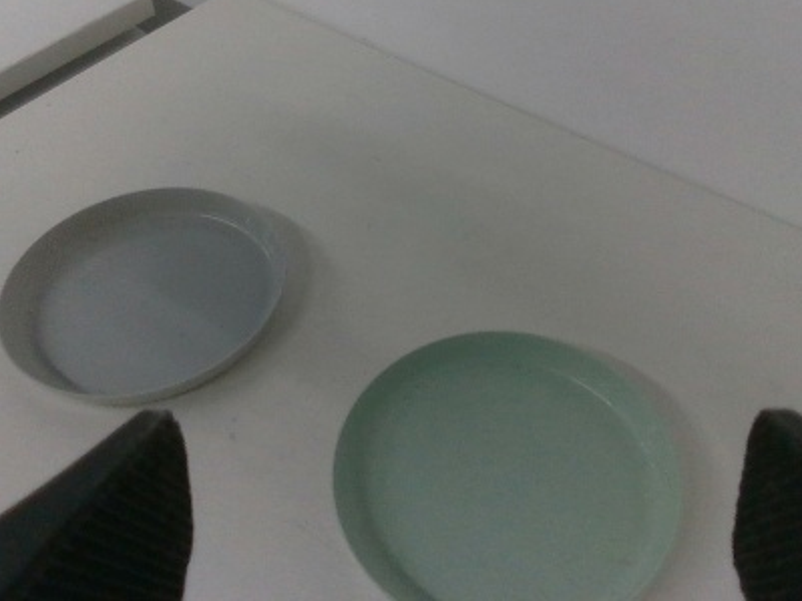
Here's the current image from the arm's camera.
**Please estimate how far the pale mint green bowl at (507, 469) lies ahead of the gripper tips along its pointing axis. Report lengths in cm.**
33.9

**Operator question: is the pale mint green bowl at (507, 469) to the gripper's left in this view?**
no

